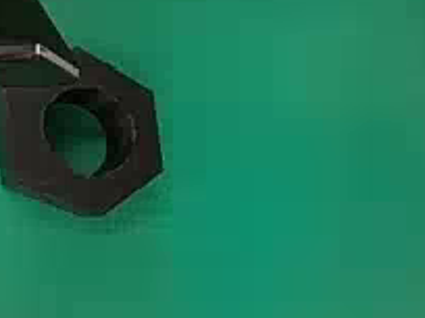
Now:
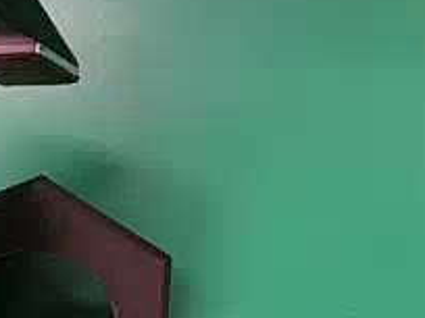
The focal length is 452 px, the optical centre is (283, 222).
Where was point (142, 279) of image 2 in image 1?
[142, 101]
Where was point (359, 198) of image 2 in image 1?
[240, 69]
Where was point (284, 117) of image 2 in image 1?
[186, 17]
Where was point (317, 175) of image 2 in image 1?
[213, 55]
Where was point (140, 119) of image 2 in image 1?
[98, 21]
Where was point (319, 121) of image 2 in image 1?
[208, 19]
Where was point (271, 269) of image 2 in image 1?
[196, 116]
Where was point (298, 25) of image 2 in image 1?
out of view
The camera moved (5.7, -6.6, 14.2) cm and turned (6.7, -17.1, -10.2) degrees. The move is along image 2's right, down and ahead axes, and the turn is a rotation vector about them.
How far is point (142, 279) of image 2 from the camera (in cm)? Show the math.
In image 1: (142, 101)
Lens distortion: small
Corrected for the turn = (142, 101) rotated by (-6.7, 17.1, 10.2) degrees = (300, 150)
Disparity in x = 300 − 142 = 158 px
Pixels from centre = 300 − 283 = 17 px
Depth = (focal length × move right − pixels from centre × move ahead) / disparity = (452 × 5.7 − 17 × 14.2) / 158 = (2576.4 − 241.4) / 158 = 2335 / 158 = 14.8 cm
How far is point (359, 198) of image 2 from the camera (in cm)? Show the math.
In image 1: (240, 69)
Lens distortion: small
Corrected for the turn = (240, 69) rotated by (-6.7, 17.1, 10.2) degrees = (398, 130)
Disparity in y = 130 − 198 = -68 px
Pixels from centre = 130 − 222 = -92 px
Depth = (focal length × move down − pixels from centre × move ahead) / disparity = (452 × (-6.6) − (-92) × 14.2) / (-68) = (-2983.2 − (-1306.4)) / (-68) = -1676.8 / (-68) = 24.7 cm
